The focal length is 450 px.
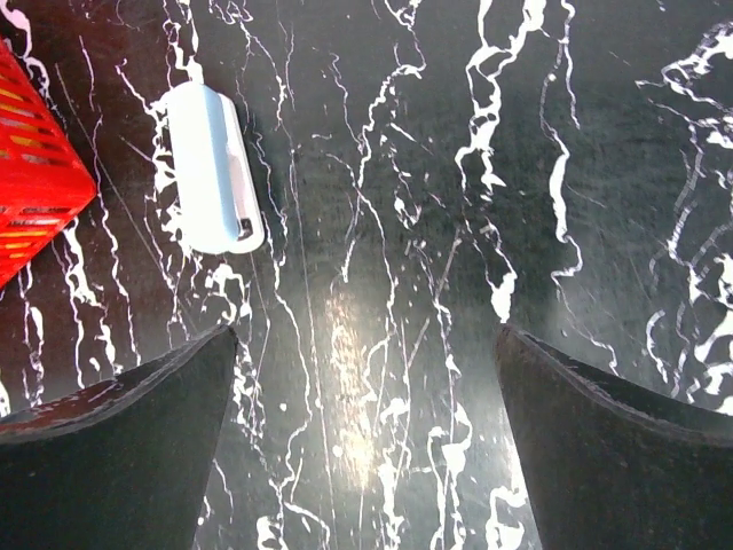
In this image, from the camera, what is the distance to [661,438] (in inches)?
2.53

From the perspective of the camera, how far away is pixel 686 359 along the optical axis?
0.820 ft

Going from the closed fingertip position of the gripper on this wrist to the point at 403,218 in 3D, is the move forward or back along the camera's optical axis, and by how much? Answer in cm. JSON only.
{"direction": "forward", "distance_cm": 13.3}

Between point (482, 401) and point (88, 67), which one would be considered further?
point (88, 67)

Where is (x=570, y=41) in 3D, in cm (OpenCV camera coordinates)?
(11.1, -13.3, 24.7)

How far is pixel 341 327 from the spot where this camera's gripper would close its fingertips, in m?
0.153

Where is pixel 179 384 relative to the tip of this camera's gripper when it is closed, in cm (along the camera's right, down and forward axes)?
(-4.4, 0.5, -4.4)

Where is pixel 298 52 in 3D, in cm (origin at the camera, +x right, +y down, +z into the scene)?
(-4.7, -14.7, 28.7)

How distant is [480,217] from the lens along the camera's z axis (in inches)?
10.63

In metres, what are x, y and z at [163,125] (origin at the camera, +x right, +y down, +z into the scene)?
(-0.148, -0.110, 0.318)

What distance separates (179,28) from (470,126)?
0.212 m

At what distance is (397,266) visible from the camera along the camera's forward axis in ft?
0.939

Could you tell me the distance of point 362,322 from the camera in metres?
0.296

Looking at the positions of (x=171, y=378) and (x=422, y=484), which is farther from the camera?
(x=422, y=484)

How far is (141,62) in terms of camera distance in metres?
0.317

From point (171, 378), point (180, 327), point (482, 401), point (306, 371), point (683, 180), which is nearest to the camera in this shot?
point (171, 378)

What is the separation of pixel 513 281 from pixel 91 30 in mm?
348

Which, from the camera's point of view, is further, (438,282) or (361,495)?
(361,495)

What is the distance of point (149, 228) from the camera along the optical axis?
33.1 centimetres

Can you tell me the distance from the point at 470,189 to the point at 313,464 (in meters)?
0.217

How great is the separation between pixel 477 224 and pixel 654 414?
0.204 metres

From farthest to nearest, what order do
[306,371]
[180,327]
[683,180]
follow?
1. [180,327]
2. [306,371]
3. [683,180]

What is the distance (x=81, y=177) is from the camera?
0.313m

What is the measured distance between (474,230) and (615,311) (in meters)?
0.093

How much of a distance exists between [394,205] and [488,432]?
0.155 m

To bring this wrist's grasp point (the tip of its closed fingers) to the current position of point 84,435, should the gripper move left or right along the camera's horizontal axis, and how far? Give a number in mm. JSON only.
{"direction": "left", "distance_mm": 44}

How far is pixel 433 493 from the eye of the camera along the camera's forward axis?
11.72 inches
